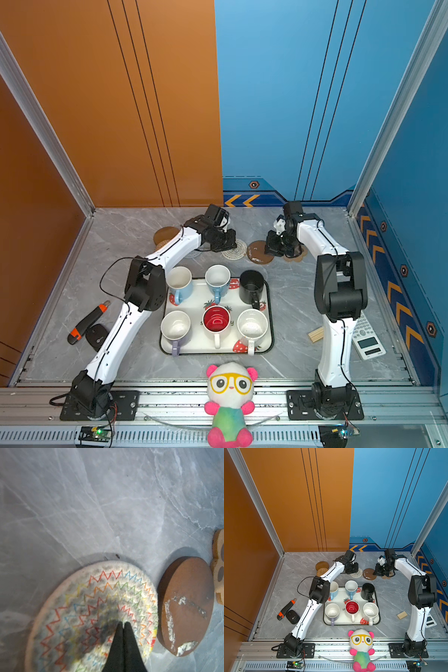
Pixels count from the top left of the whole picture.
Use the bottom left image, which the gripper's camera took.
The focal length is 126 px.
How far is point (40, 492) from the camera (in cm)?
7.5
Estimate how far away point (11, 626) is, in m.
0.07
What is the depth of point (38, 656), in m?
0.07
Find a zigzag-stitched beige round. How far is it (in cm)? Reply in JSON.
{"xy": [95, 603], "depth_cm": 9.0}
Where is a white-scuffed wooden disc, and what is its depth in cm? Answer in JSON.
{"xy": [188, 603], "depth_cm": 14.3}
